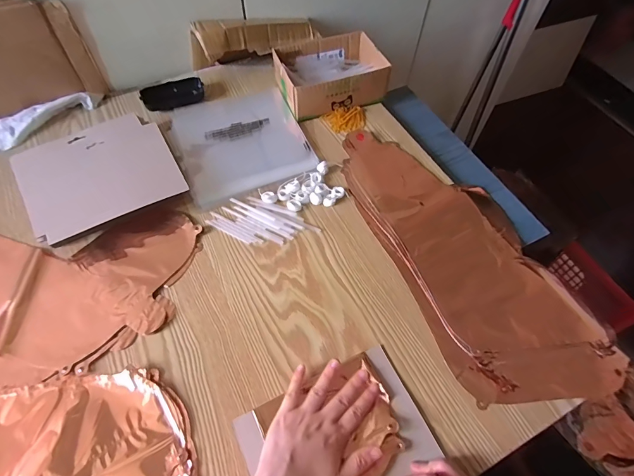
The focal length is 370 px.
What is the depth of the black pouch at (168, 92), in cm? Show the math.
Opposite edges: (142, 102), (203, 86)
Physical size ≈ 11.5 cm
Size in the image = √((203 − 142)² + (102 − 86)²) = 63 px
Depth = focal length × physical size / size in the image = 370 × 11.5 / 63 = 67.5 cm
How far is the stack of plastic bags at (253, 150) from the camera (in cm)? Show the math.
Opposite edges: (180, 165), (297, 122)
Physical size ≈ 21.3 cm
Size in the image = √((297 − 180)² + (165 − 122)²) = 125 px
Depth = focal length × physical size / size in the image = 370 × 21.3 / 125 = 63.0 cm
